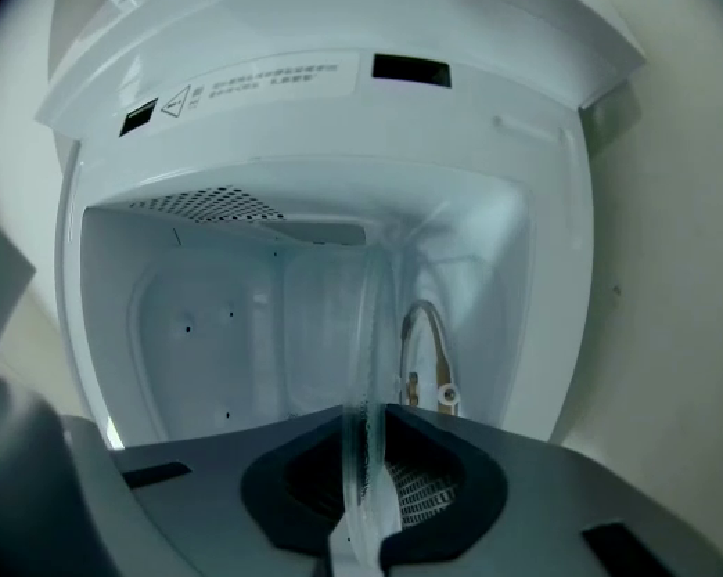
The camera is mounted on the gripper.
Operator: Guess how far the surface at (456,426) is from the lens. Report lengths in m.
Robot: 0.071 m
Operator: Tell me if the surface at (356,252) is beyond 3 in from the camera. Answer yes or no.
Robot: Yes
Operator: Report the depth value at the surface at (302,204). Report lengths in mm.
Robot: 108 mm
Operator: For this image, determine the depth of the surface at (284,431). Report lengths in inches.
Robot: 2.6 in
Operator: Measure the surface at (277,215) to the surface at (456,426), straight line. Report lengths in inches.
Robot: 5.8 in
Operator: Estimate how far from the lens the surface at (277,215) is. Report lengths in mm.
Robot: 124 mm
